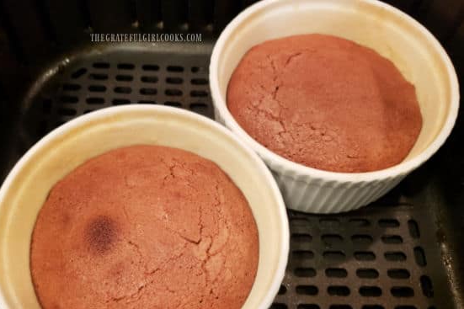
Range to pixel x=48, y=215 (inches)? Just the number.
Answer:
11.1
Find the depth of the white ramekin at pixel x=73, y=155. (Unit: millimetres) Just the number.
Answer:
291
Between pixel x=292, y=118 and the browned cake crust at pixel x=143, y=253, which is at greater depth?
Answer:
pixel x=292, y=118
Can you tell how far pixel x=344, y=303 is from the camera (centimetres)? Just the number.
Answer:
30.4
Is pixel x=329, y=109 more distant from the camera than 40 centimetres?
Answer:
No
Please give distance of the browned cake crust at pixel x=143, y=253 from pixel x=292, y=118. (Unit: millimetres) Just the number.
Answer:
86
